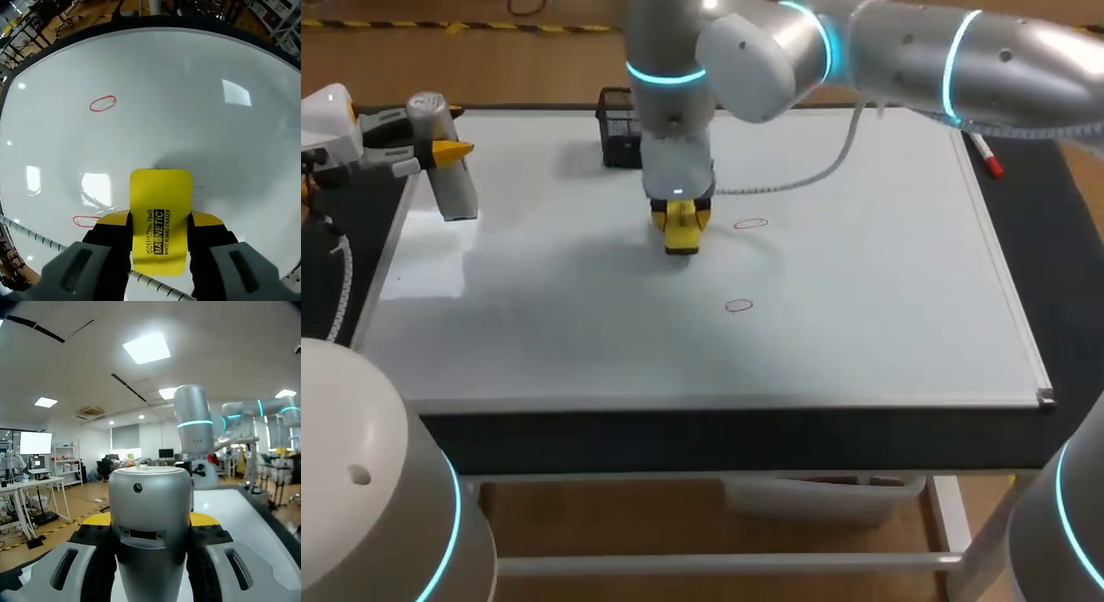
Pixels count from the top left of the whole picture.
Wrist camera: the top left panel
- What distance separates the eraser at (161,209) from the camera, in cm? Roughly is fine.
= 9
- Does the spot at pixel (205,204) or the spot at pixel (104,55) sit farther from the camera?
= spot at pixel (104,55)
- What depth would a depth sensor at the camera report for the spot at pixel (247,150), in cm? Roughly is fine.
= 14
